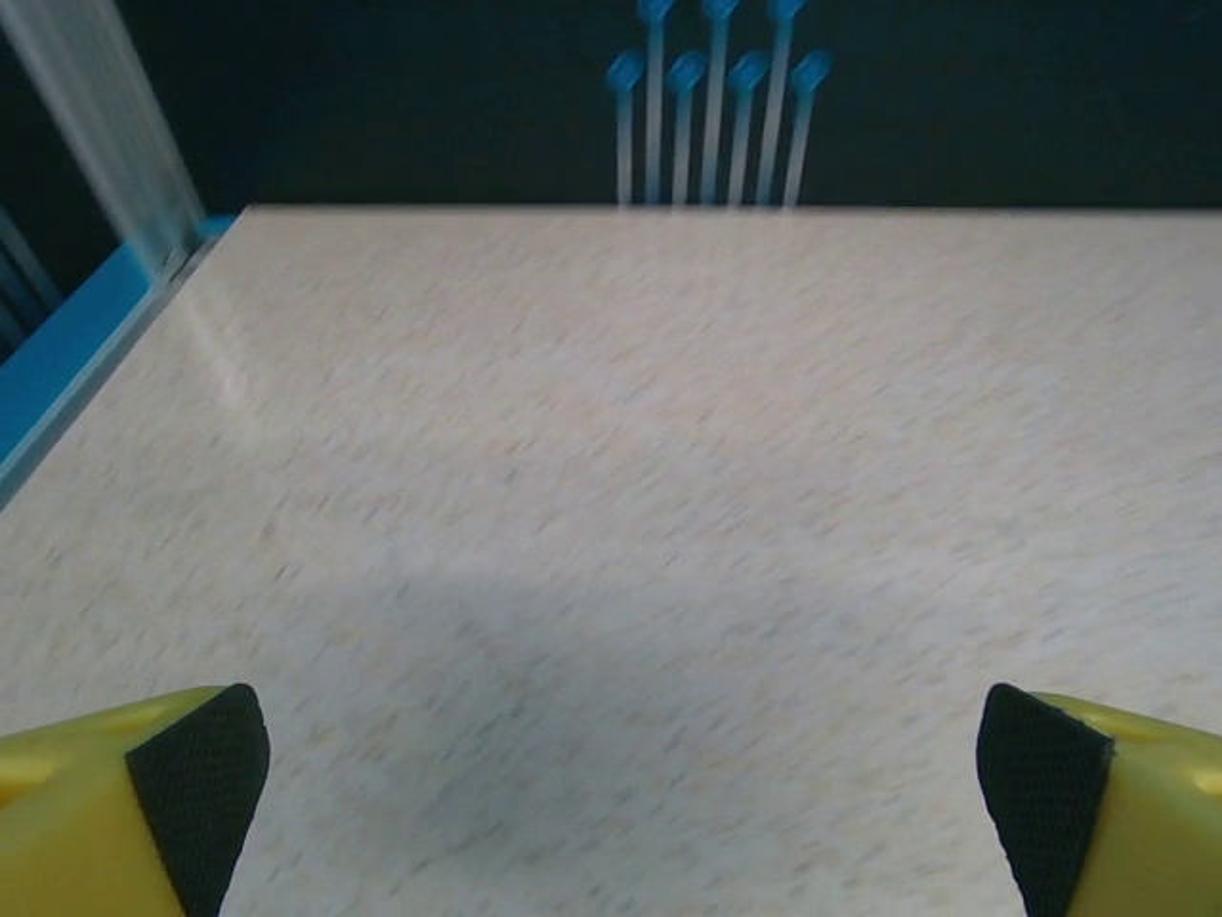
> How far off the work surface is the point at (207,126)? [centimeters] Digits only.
5.4
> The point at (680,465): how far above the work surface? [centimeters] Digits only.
0.0
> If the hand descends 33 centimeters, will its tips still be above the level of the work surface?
No.
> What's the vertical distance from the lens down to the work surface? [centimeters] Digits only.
24.0
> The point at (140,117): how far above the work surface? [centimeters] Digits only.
6.4
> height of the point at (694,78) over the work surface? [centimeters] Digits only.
8.1
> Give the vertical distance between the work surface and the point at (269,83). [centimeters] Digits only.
8.0
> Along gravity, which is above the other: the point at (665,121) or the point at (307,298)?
point at (665,121)
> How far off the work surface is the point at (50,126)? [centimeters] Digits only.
7.3
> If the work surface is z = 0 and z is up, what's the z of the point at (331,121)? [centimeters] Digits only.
5.7
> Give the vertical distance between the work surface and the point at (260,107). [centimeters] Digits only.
6.6
